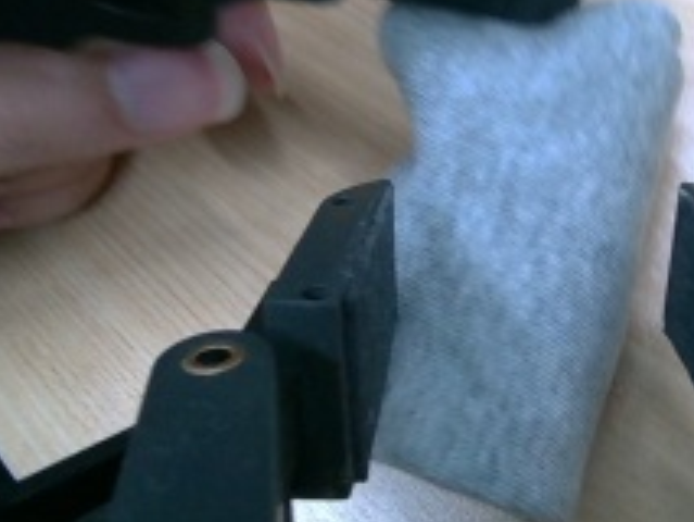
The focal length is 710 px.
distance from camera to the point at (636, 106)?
9.0 cm

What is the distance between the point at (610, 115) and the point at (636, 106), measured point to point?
0.5 cm

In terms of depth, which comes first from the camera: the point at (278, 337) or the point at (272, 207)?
the point at (278, 337)

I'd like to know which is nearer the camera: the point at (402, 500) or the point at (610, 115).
the point at (610, 115)

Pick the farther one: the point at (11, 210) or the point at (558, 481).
the point at (11, 210)

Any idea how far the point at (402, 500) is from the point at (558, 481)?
4.2 cm

